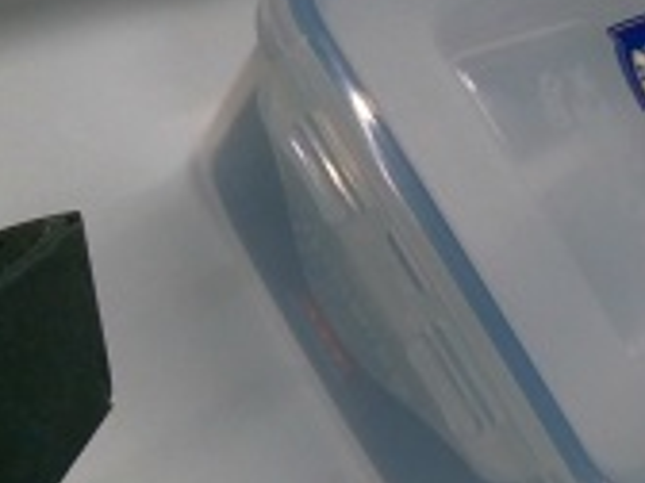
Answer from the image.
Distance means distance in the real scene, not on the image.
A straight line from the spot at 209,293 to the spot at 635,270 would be 9.4 cm long.
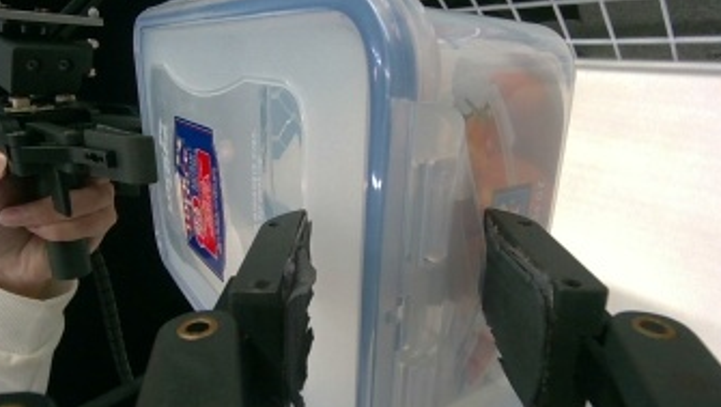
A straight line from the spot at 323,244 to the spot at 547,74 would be 7.8 cm long.
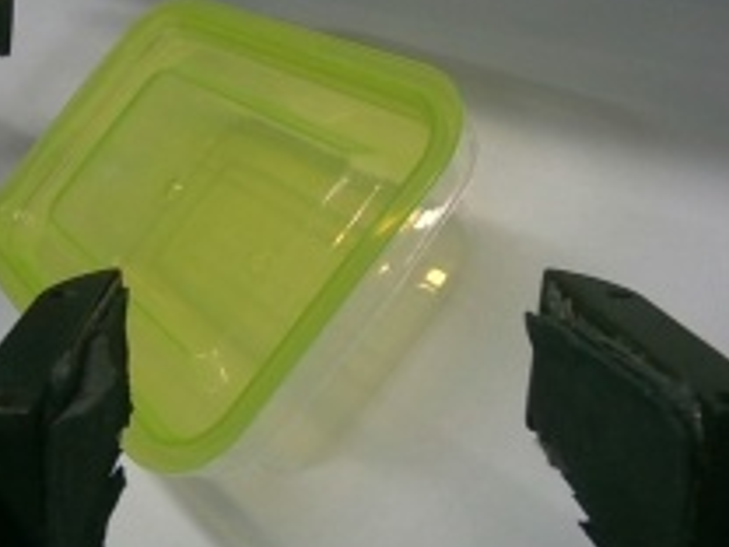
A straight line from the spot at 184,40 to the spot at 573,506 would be 18.4 cm long.
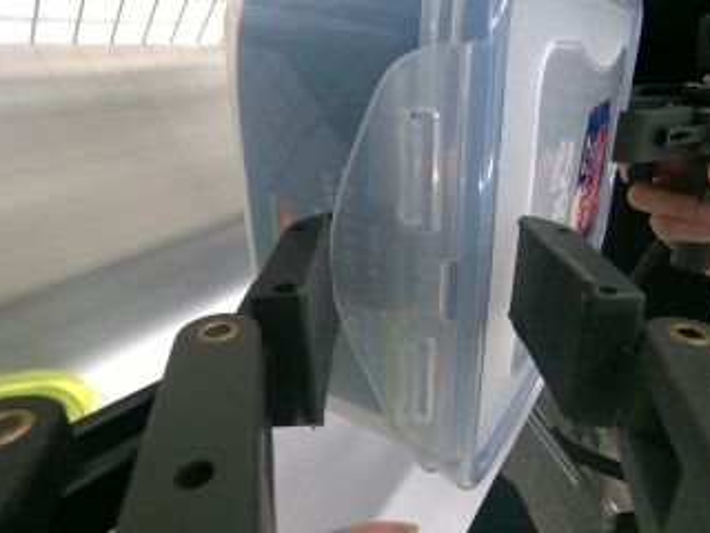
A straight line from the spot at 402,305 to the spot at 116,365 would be 20.4 cm long.
